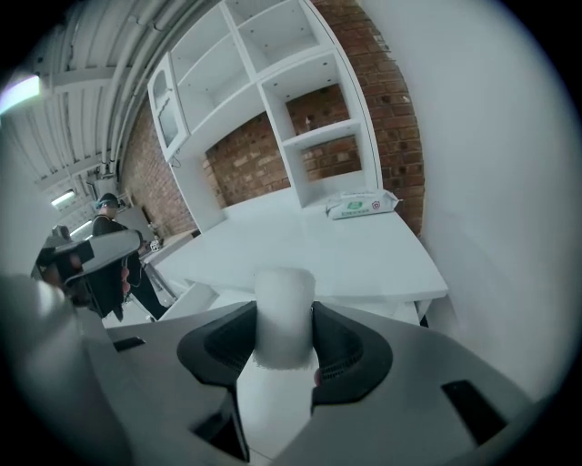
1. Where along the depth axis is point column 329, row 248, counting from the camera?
Looks like 25.6 centimetres.
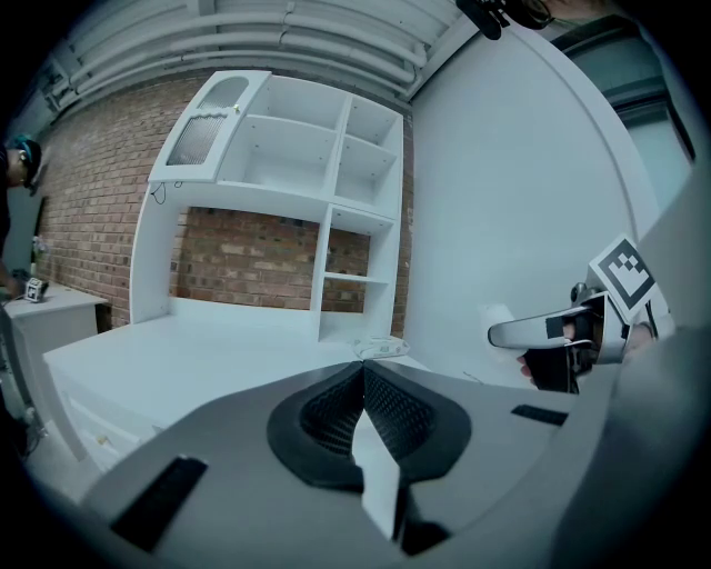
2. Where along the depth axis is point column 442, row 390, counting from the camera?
Looks like 6.5 centimetres.
